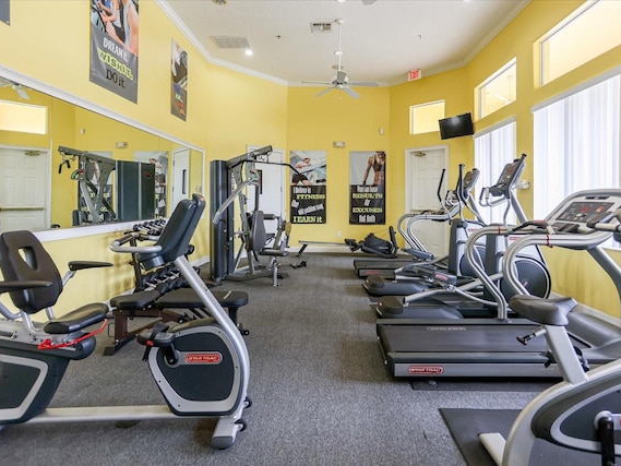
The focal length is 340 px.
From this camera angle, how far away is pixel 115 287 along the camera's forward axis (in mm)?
3867

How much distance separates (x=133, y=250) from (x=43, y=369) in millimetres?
783

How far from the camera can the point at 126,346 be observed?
283cm

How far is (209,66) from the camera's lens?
647 cm

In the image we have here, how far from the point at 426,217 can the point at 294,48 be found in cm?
388

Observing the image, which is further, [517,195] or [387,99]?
[387,99]

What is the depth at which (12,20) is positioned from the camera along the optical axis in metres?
2.50

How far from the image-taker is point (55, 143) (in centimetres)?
296

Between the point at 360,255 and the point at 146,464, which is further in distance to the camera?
the point at 360,255

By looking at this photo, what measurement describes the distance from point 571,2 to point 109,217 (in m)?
5.48

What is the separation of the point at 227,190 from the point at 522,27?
4.71 m

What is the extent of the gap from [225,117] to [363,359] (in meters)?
5.76

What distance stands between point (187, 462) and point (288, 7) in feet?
17.4

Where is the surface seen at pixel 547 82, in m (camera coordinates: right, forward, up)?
(2.92, 4.11, 1.85)

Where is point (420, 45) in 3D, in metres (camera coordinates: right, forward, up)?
(1.92, 5.89, 3.26)

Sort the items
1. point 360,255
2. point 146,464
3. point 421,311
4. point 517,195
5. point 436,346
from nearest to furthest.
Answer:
point 146,464
point 436,346
point 421,311
point 517,195
point 360,255

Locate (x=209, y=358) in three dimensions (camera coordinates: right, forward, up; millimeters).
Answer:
(-502, 1736, -625)

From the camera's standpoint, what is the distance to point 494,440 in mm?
1567

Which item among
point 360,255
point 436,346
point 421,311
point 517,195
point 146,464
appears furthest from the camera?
point 360,255

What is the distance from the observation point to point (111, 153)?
3.73 meters

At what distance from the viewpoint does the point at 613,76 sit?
3.03m

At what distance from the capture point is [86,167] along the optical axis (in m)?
3.35

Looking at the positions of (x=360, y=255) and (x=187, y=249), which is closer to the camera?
(x=187, y=249)
